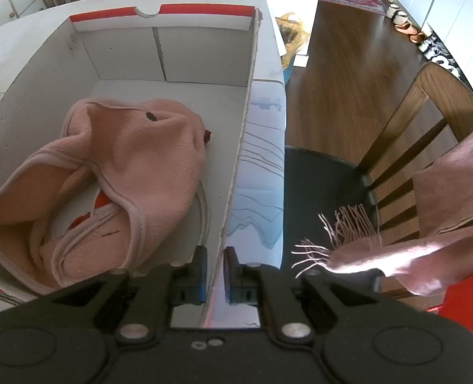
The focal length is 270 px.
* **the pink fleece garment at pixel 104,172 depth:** 0.198 m
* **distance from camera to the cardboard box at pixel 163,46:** 0.261 m
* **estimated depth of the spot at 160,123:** 0.216 m
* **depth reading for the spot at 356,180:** 0.621 m
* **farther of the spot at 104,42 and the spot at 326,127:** the spot at 326,127
